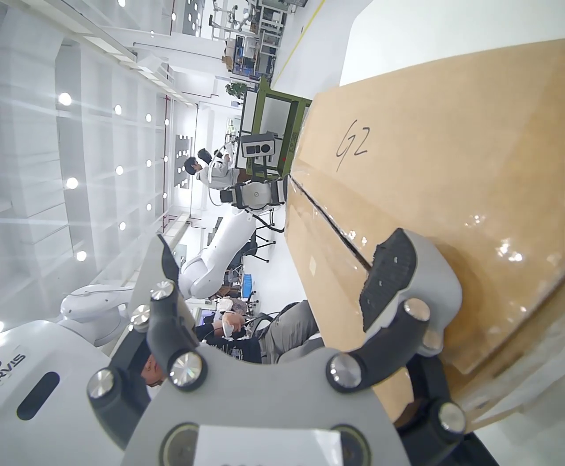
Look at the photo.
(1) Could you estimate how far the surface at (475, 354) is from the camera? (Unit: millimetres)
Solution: 70 mm
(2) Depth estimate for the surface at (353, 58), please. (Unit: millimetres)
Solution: 498 mm
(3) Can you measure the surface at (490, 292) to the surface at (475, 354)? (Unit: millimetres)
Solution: 24 mm
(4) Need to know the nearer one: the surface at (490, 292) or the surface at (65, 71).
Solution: the surface at (490, 292)
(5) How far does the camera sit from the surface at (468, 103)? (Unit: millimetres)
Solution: 81 mm
